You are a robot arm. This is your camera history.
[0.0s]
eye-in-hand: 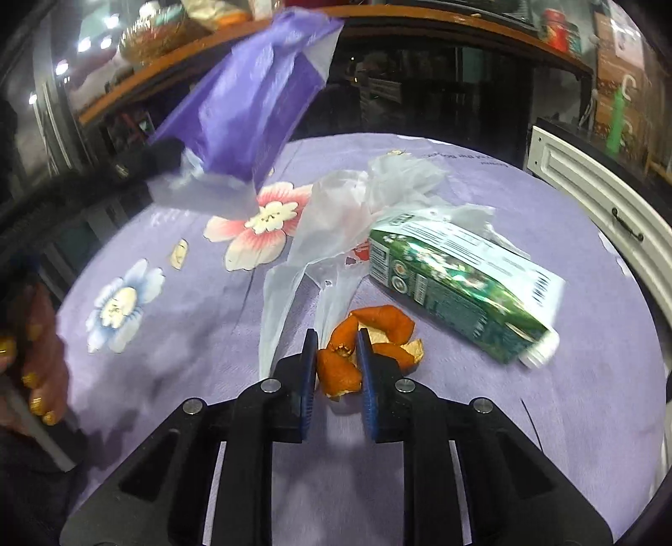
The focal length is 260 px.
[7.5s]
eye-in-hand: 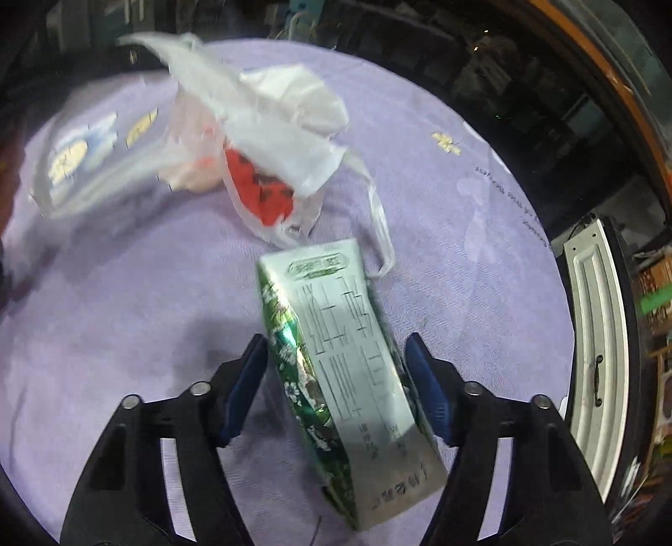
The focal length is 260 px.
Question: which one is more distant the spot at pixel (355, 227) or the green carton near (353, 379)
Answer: That's the spot at pixel (355, 227).

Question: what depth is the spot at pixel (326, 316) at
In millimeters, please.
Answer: I'd estimate 99 millimeters.

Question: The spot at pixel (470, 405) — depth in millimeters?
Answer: I'd say 64 millimeters.

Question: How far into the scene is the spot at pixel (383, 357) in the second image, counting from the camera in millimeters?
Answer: 97 millimeters.

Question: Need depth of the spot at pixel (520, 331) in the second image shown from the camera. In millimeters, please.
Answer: Close to 178 millimeters.

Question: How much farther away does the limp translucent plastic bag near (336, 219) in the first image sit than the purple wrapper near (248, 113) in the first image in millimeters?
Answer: I'd say 142 millimeters.

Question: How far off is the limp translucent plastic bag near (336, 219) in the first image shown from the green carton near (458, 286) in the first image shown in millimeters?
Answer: Just about 135 millimeters.

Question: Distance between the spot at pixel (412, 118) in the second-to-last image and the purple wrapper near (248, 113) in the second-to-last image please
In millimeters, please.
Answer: It comes to 1491 millimeters.

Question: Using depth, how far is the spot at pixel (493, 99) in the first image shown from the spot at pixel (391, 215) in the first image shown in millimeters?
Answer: About 1344 millimeters.

